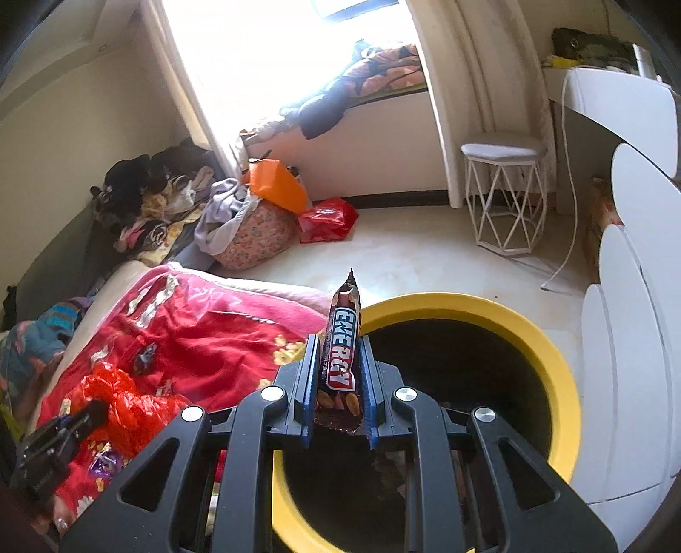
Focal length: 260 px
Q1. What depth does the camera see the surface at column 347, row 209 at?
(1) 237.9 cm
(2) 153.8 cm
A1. (2)

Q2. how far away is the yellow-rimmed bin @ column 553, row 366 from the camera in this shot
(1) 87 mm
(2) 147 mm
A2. (2)

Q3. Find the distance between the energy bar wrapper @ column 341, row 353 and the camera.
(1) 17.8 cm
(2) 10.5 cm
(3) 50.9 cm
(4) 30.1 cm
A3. (2)

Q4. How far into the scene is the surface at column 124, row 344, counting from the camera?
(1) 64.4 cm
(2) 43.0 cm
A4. (2)

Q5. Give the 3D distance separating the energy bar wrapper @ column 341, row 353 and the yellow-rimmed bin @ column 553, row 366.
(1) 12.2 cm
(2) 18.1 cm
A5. (2)

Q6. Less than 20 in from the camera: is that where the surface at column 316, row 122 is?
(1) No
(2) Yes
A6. (1)

